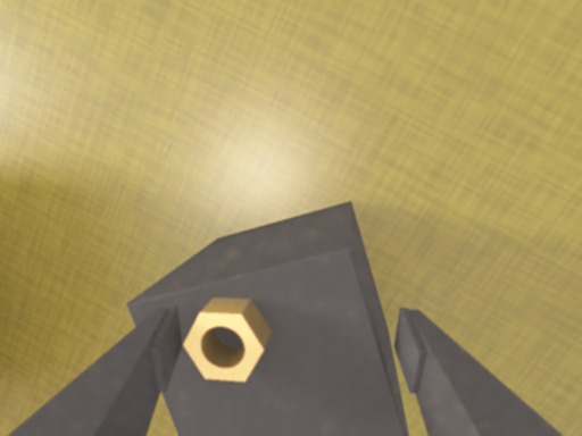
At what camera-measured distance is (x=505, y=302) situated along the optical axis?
178mm

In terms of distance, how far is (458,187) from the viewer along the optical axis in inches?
6.73

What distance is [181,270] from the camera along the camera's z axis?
0.454 feet

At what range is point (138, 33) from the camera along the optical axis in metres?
0.180

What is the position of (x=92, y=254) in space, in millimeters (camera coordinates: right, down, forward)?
(-110, 20, 208)

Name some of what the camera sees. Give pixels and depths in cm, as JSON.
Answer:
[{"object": "nut", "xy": [219, 353], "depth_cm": 10.7}, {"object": "box", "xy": [308, 336], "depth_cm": 10.7}]

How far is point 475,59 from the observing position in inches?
6.29

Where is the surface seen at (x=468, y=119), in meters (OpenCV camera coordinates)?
(0.078, -0.043, 0.165)

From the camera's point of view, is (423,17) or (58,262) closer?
(423,17)

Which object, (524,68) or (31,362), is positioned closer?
(524,68)

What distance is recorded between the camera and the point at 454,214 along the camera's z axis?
0.173m

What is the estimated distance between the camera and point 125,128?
0.624 ft

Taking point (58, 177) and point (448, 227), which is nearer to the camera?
point (448, 227)

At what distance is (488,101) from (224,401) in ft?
0.515

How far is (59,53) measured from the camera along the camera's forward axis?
18.8 centimetres

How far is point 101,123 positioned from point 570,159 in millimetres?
220

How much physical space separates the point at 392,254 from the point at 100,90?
0.546ft

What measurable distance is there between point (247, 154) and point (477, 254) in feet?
0.390
